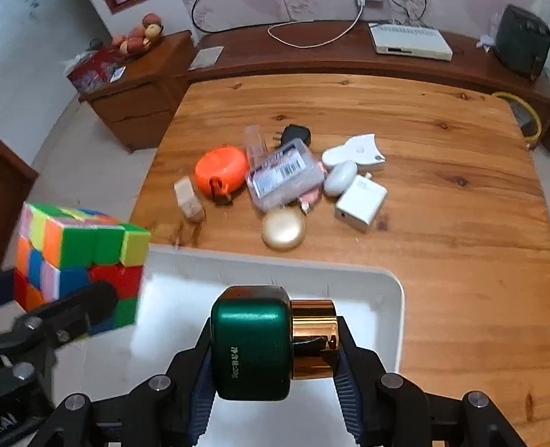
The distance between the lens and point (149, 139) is one hundred forty centimetres.
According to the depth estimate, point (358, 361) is eight centimetres from the camera.
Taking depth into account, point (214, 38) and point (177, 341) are one hundred forty-four centimetres apart.
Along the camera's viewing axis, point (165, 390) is seven centimetres out.
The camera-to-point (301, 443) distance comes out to twenty-five centimetres.
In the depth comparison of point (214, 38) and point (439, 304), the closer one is point (439, 304).
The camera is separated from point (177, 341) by thirty-three centimetres.
